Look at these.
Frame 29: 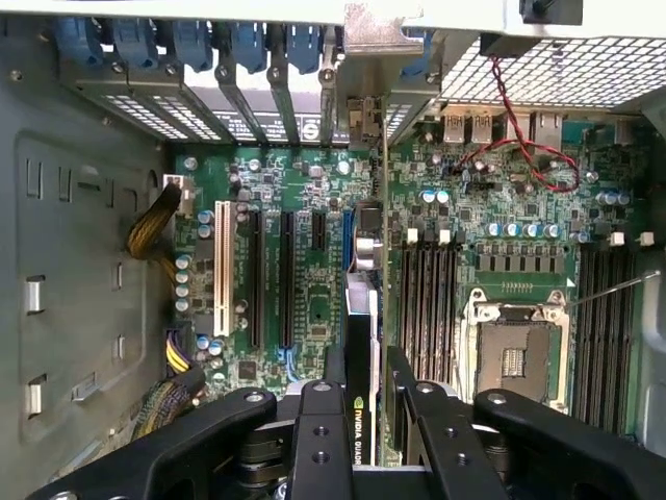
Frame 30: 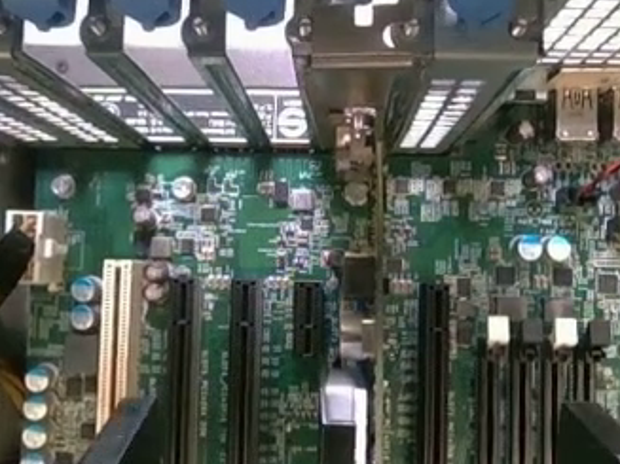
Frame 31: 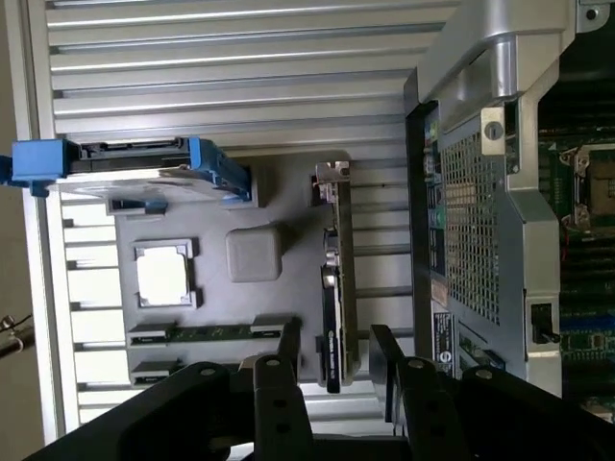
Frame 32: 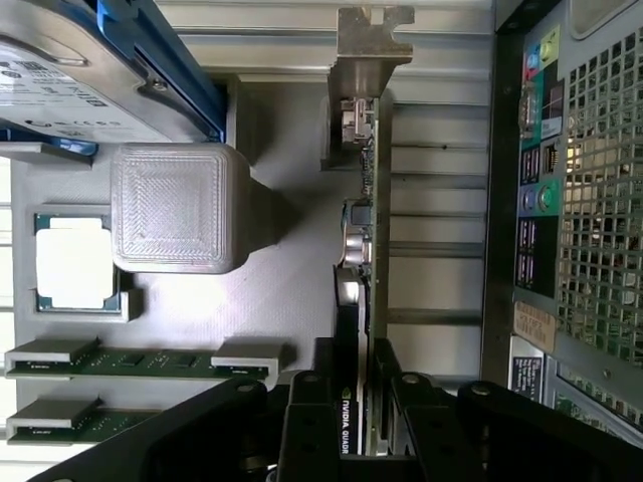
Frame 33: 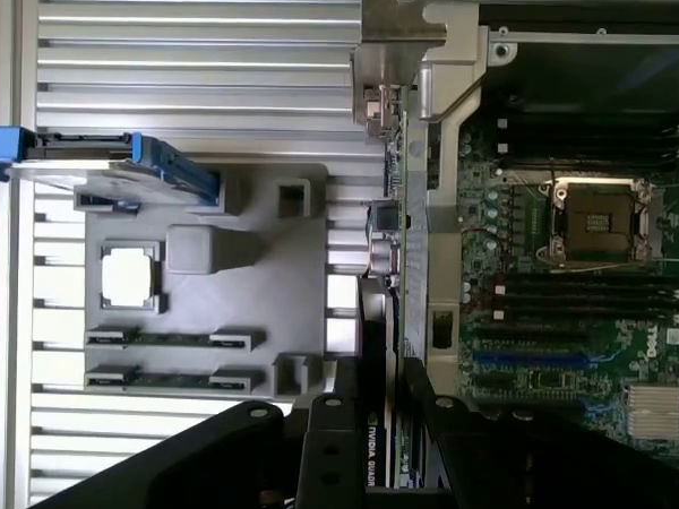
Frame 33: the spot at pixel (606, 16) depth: 8.8 inches.
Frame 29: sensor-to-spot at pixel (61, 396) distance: 6.5 inches.
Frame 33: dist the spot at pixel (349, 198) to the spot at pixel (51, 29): 12.5 inches.
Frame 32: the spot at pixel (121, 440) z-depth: 3.1 inches.
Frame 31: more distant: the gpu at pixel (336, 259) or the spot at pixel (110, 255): The spot at pixel (110, 255).
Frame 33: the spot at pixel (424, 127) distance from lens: 9.6 inches.
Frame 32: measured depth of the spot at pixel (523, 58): 8.1 inches.
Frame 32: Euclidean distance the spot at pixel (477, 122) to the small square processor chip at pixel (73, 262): 9.4 inches.
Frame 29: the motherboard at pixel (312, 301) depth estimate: 10.8 inches.
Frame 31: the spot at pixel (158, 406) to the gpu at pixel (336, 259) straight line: 7.8 inches.
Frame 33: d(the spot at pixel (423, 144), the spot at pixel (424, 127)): 0.4 inches.
